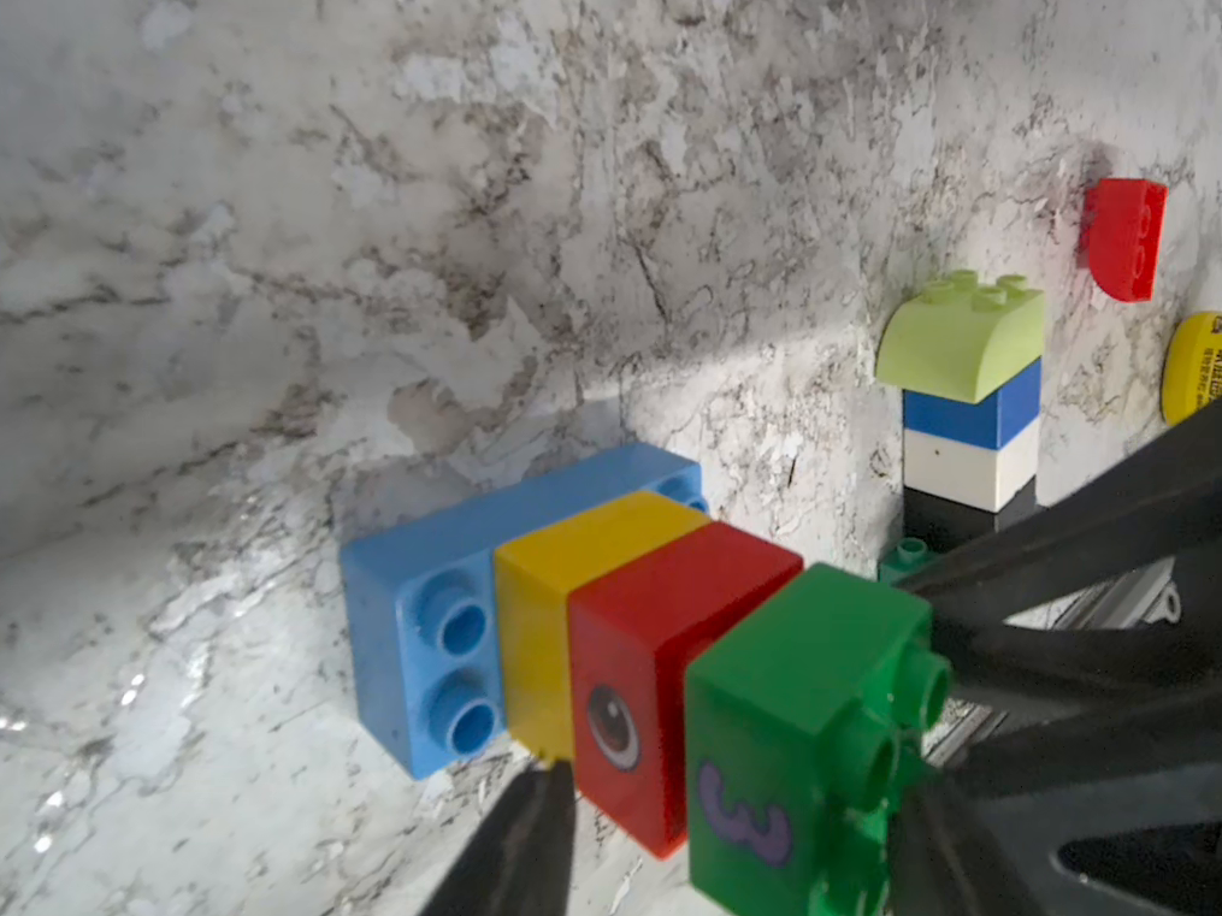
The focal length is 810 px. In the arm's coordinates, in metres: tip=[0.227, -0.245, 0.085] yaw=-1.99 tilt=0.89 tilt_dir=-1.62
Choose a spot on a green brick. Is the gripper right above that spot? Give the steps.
Green brick: at (809, 737)
Going straight down, the gripper lands at: (627, 741)
Error right in the picture: about 0.004 m
Error up in the picture: about 0.011 m
Picture right, in the arm's axes = (cos(yaw), sin(yaw)) = (cos(-1.99), sin(-1.99)) = (-0.407, -0.913)
Picture up, in the arm's axes = (-sin(yaw), cos(yaw)) = (0.913, -0.407)
Move = error right * picture right + error up * picture up = 0.004 * (-0.407, -0.913) + 0.011 * (0.913, -0.407) = (0.008, -0.008) m
Goal = tip + move = (0.227, -0.245) + (0.008, -0.008) = (0.235, -0.253) m
Length of the move = sqrt(0.008^2 + (-0.008)^2) = 0.011 m
Lined up (within 0.02 m)? 0.011 < 0.02, so yes
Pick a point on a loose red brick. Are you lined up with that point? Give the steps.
Loose red brick: at (1123, 236)
Going straight down, the gripper lands at: (627, 741)
Error right in the picture: about 0.306 m
Error up in the picture: about 0.046 m
Picture right, in the arm's axes = (cos(yaw), sin(yaw)) = (cos(-1.99), sin(-1.99)) = (-0.407, -0.913)
Picture up, in the arm's axes = (-sin(yaw), cos(yaw)) = (0.913, -0.407)
Move = error right * picture right + error up * picture up = 0.306 * (-0.407, -0.913) + 0.046 * (0.913, -0.407) = (-0.083, -0.298) m
Goal = tip + move = (0.227, -0.245) + (-0.083, -0.298) = (0.144, -0.543) m
Length of the move = sqrt((-0.083)^2 + (-0.298)^2) = 0.309 m
Lined up (within 0.02 m)? 0.309 >= 0.02, so no
